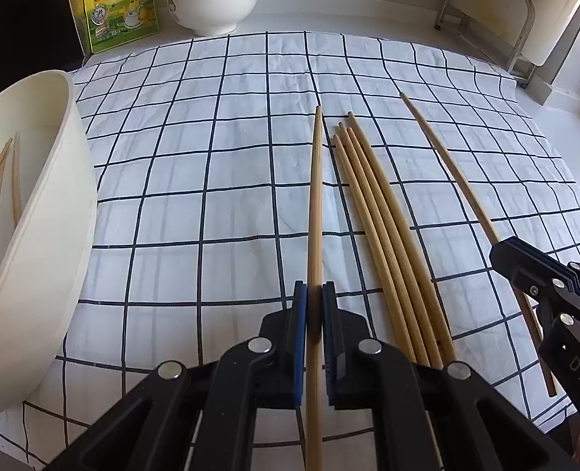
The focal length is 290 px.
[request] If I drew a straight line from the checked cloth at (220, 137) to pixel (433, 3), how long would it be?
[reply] Somewhere around 53.3 cm.
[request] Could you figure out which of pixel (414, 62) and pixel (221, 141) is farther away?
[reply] It's pixel (414, 62).
